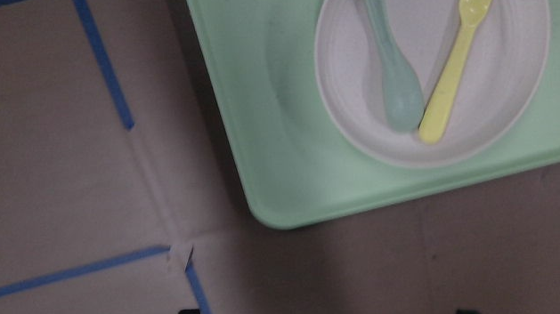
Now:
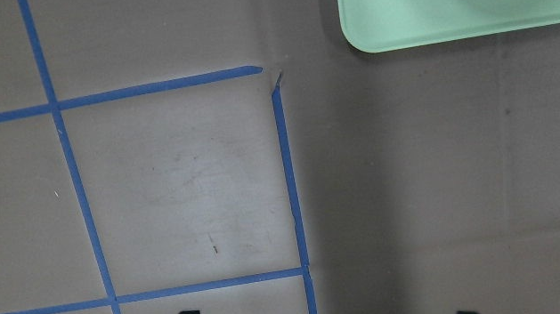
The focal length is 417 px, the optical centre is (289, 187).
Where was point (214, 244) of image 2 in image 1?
out of view
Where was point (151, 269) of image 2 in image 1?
out of view
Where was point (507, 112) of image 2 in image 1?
[433, 258]
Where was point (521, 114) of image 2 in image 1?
[446, 258]
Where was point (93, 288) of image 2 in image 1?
out of view
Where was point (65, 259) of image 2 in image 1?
out of view
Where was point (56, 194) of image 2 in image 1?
out of view
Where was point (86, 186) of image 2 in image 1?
out of view
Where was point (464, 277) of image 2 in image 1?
out of view
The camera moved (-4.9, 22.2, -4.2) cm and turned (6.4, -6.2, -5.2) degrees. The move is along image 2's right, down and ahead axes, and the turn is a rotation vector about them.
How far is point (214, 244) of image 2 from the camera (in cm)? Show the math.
Same point in image 1: out of view, so can't triangulate
Depth by eye ~ 49.6 cm
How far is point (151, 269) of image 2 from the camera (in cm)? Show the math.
Same point in image 1: out of view, so can't triangulate
Depth by eye ~ 50.4 cm
